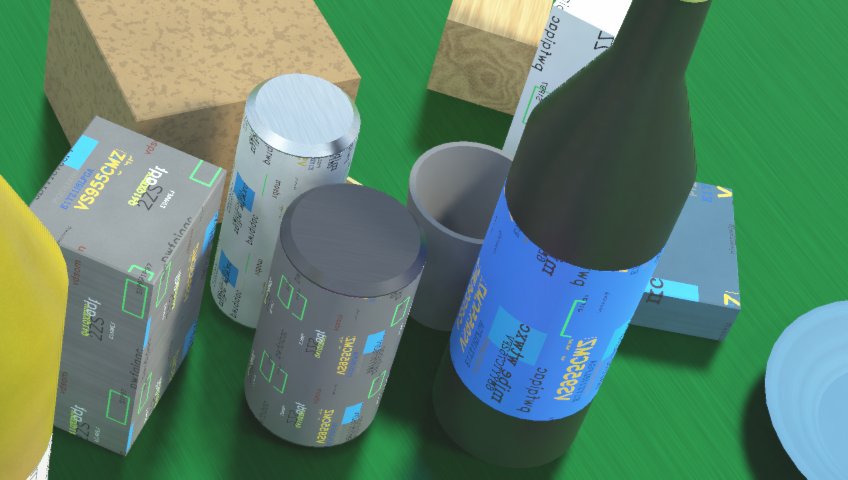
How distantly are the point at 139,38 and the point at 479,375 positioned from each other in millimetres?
236

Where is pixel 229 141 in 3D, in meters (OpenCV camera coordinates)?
(-0.096, -0.049, 0.930)

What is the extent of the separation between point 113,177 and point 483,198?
0.220 m

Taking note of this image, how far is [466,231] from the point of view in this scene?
974 millimetres

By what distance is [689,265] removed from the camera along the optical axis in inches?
38.95

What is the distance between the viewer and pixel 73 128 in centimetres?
97.9

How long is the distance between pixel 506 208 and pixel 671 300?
0.186 metres

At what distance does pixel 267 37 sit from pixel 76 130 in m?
0.116

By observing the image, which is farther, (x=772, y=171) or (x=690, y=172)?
(x=772, y=171)

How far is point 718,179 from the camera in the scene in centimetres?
107.9

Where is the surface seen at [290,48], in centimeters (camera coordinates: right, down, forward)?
(-6.7, -9.6, 94.1)

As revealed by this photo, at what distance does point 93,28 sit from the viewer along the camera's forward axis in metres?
0.921

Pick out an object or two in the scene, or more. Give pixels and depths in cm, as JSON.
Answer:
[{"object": "can", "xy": [333, 313], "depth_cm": 81.8}]

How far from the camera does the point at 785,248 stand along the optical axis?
1054 mm

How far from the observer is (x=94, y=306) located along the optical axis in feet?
2.632

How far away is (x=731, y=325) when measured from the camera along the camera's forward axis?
38.85 inches

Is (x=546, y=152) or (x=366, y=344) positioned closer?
(x=546, y=152)

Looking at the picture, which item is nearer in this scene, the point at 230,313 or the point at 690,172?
the point at 690,172
